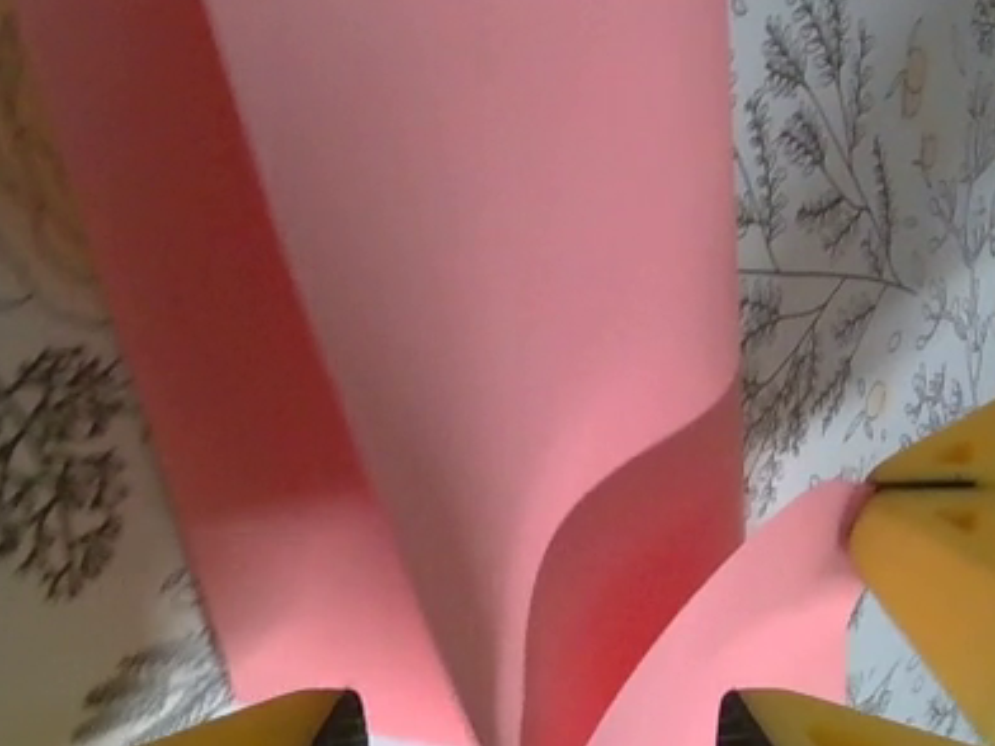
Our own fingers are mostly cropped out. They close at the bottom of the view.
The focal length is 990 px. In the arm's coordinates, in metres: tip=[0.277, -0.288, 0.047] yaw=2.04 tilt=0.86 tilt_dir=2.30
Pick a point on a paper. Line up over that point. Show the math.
Paper: at (468, 21)
Where the gripper would land: (337, 624)
Offset right in the picture ≈ 0.020 m
Offset up in the picture ≈ 0.067 m
Picture right, in the arm's axes = (cos(yaw), sin(yaw)) = (cos(2.04), sin(2.04)) = (-0.452, 0.892)
Picture up, in the arm's axes = (-sin(yaw), cos(yaw)) = (-0.892, -0.452)
Move = offset right × picture right + offset up × picture up = 0.020 × (-0.452, 0.892) + 0.067 × (-0.892, -0.452) = (-0.069, -0.012) m
Target = tip + move = (0.277, -0.288) + (-0.069, -0.012) = (0.208, -0.300) m
Length of the move = √((-0.069)² + (-0.012)²) = 0.070 m
Already lined up (within 0.02 m)? 0.070 ≥ 0.02, so no
